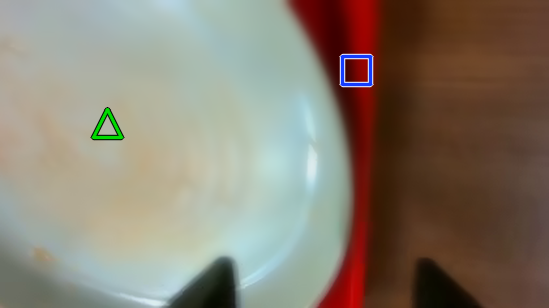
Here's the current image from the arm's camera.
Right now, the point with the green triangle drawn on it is 3.7 inches from the gripper tips.
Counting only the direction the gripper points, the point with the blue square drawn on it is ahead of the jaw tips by 1.6 inches.
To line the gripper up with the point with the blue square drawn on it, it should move 0.3 inches right and 1.4 inches up.
